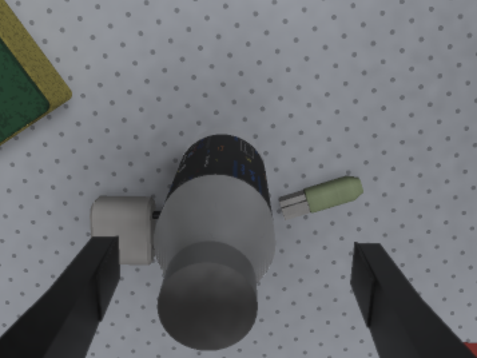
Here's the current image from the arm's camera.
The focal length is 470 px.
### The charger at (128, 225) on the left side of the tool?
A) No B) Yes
B

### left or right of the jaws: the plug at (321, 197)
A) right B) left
A

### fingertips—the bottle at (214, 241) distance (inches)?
0.7 inches

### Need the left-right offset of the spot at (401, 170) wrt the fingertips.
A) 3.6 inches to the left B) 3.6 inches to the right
B

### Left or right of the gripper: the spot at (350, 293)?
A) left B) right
B

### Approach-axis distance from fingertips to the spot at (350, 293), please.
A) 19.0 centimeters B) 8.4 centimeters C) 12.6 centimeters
C

